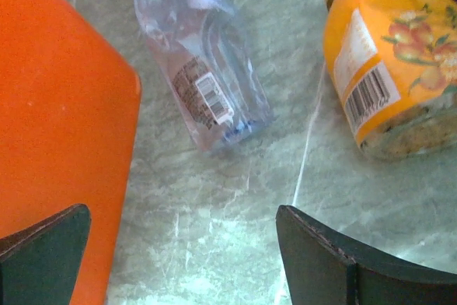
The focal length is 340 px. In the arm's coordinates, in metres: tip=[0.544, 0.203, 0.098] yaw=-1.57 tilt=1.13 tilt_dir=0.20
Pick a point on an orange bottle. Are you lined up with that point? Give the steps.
Orange bottle: at (412, 70)
Spot straight below the gripper: (234, 223)
Gap right in the picture ≈ 0.098 m
Gap up in the picture ≈ 0.058 m
Picture right, in the arm's axes = (cos(yaw), sin(yaw)) = (cos(-1.57), sin(-1.57)) = (0.001, -1.000)
Picture up, in the arm's axes = (-sin(yaw), cos(yaw)) = (1.000, 0.001)
Move = gap right · picture right + gap up · picture up = 0.098 · (0.001, -1.000) + 0.058 · (1.000, 0.001) = (0.058, -0.098) m
Target = tip + move = (0.544, 0.203) + (0.058, -0.098) = (0.602, 0.105) m
Distance to move = √(0.058² + (-0.098)²) = 0.114 m
Lined up (within 0.02 m)? 0.114 ≥ 0.02, so no
